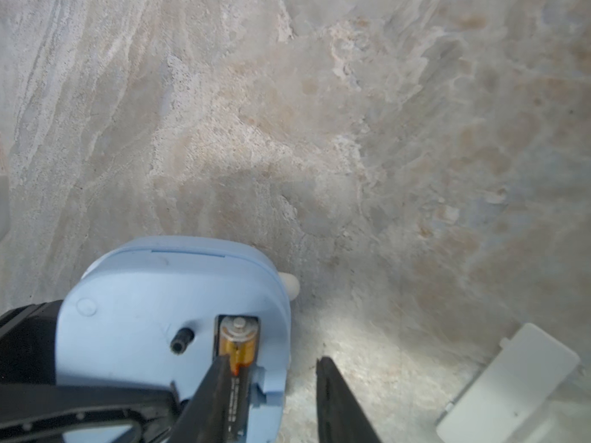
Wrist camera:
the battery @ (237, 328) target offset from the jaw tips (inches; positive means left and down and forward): (+0.6, -0.2, +0.6)
